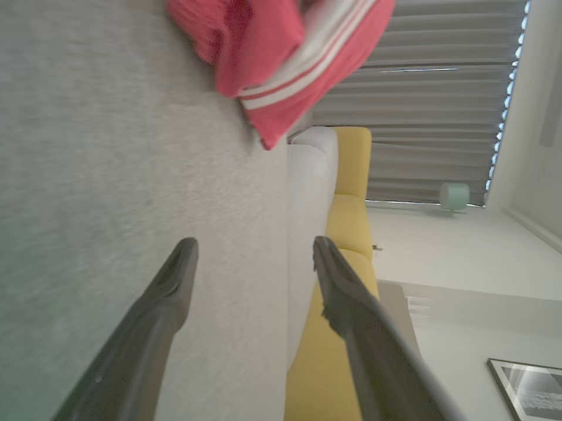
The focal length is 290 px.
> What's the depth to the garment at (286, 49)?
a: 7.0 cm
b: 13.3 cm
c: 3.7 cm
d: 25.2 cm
b
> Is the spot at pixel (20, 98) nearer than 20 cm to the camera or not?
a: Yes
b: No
a
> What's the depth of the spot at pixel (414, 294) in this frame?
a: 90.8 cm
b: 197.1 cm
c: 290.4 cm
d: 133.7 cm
b
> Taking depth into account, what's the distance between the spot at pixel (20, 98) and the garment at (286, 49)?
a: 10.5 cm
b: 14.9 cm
a
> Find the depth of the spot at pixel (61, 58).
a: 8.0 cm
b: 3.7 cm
a
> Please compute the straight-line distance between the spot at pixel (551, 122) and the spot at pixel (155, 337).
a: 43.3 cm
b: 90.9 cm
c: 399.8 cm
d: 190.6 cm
c
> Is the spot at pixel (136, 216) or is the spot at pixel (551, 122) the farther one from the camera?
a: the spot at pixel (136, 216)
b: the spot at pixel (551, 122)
b
